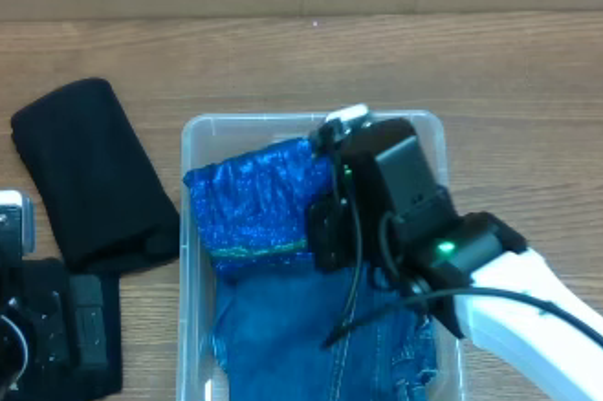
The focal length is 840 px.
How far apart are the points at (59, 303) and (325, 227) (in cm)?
26.1
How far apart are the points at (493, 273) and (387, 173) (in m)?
0.11
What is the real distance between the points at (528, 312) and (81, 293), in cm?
30.6
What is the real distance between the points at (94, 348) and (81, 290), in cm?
4.3
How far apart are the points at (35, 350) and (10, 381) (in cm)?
5.1
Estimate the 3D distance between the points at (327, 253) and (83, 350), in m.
0.24
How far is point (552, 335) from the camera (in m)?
0.52
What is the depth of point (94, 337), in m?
0.60
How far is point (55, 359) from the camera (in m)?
0.58
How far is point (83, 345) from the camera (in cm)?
59.9
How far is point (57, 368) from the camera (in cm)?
58.4
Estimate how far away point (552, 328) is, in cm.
52.1
